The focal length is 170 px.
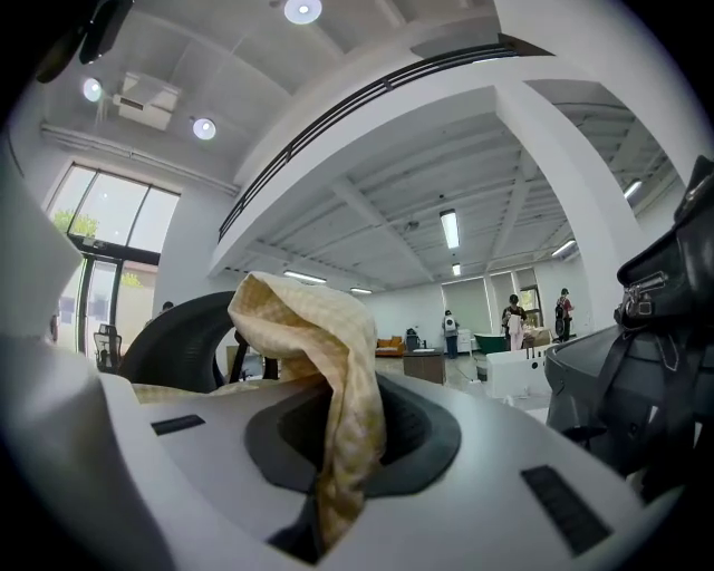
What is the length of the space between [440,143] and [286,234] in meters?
2.455

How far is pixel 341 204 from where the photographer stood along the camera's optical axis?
2.030m

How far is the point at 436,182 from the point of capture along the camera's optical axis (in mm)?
1663

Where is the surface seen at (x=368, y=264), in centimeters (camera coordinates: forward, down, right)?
(422.3, -55.4, 26.0)

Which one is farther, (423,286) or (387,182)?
(423,286)

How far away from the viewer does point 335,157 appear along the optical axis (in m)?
1.107

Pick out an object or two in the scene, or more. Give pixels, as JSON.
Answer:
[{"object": "cloth", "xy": [325, 334]}]

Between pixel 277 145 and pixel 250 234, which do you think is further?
pixel 277 145

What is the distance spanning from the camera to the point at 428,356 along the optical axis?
124.28 inches

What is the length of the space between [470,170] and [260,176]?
313.2 cm

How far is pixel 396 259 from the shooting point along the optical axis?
3898 mm

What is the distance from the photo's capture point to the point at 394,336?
6336mm

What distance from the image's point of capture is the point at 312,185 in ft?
4.450

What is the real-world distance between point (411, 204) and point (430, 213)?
382 millimetres

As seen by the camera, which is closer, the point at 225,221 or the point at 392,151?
the point at 392,151

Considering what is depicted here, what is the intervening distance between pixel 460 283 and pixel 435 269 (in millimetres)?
1599

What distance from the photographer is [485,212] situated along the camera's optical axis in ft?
6.969

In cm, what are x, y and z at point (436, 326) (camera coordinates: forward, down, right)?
(565.8, 141.7, 281.0)
